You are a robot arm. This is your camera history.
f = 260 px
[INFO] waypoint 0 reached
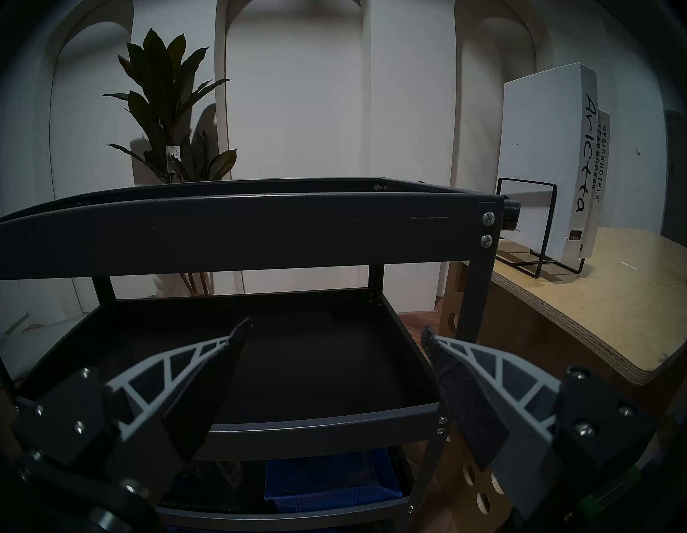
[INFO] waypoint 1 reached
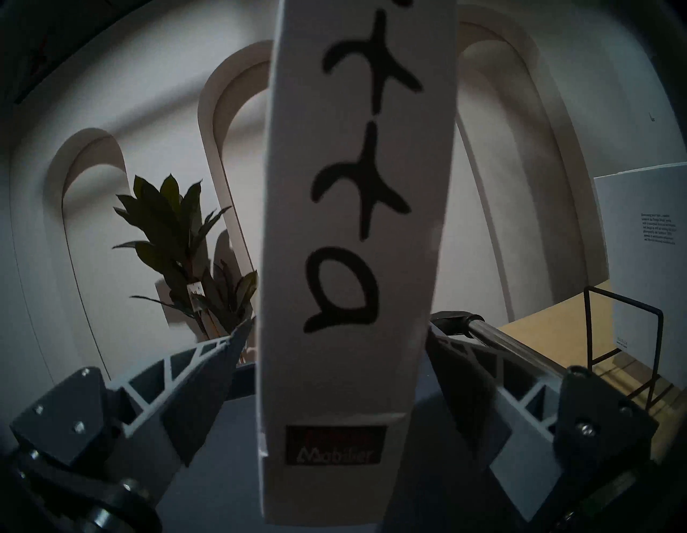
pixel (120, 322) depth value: 1.51 m.
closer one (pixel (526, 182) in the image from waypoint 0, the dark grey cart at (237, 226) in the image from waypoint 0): The dark grey cart at (237, 226) in the image from waypoint 0.
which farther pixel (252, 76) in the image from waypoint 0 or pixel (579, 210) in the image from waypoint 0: Pixel (252, 76) in the image from waypoint 0.
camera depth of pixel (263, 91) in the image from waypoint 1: 1.43 m.
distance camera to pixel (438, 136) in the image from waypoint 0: 1.39 m.
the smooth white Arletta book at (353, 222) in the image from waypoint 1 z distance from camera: 0.05 m.
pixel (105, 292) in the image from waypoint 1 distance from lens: 1.50 m.
